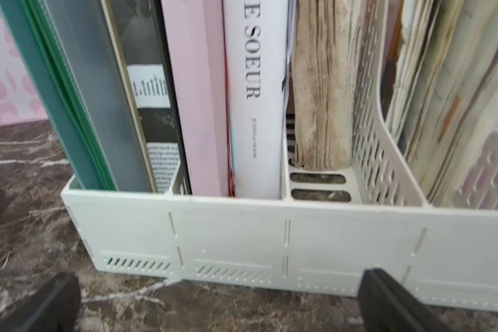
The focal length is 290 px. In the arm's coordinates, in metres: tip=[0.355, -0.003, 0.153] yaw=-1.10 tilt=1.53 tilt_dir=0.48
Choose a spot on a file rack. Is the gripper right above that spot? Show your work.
File rack: at (298, 244)
Going straight down, the gripper lands: below the image
Gap right in the image: about 0.047 m
Gap up in the image: about 0.077 m
Image right, in the arm's axes = (cos(yaw), sin(yaw)) = (cos(-1.10), sin(-1.10)) = (0.454, -0.891)
Image up, in the arm's axes = (-sin(yaw), cos(yaw)) = (0.891, 0.454)
Move = gap right * image right + gap up * image up = 0.047 * (0.454, -0.891) + 0.077 * (0.891, 0.454) = (0.090, -0.007) m
New position = tip + move = (0.355, -0.003) + (0.090, -0.007) = (0.445, -0.010) m
Distance to move = sqrt(0.090^2 + (-0.007)^2) = 0.090 m
Lined up (within 0.02 m)? 0.090 >= 0.02, so no
